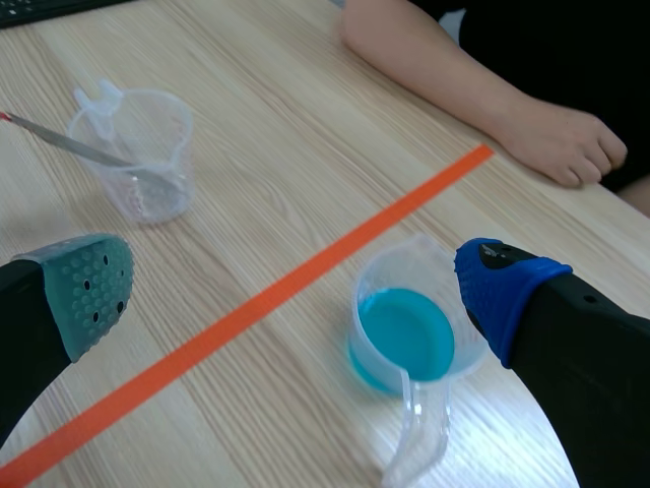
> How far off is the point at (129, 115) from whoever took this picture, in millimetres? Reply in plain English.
Measured from the camera, the point at (129, 115) is 345 mm away.
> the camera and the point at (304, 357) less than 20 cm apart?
No
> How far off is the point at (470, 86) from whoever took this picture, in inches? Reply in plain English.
From where the picture was taken, the point at (470, 86) is about 18.2 in away.
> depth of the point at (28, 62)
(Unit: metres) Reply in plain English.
The camera sees the point at (28, 62) at a depth of 0.472 m.
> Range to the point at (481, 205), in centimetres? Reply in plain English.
The depth of the point at (481, 205) is 42.1 cm.
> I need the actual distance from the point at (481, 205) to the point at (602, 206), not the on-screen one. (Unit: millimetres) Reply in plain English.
From the point at (481, 205) to the point at (602, 206) it is 144 mm.
